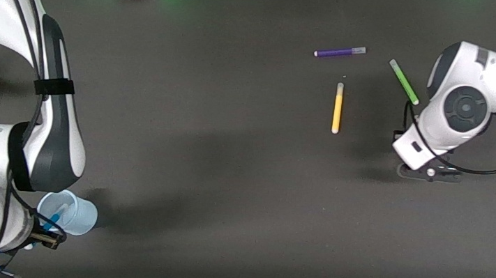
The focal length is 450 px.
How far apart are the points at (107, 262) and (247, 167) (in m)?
0.37
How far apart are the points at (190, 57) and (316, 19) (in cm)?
34.7
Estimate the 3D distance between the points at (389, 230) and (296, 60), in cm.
48.4
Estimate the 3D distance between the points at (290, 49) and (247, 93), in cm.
16.5
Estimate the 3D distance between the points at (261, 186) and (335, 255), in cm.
23.3
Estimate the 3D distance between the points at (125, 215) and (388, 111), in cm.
66.6
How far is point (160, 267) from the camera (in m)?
1.01
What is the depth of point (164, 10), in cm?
124.6
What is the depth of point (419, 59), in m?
1.16
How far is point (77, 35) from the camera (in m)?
1.23
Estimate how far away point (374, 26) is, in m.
1.20
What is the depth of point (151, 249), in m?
1.03
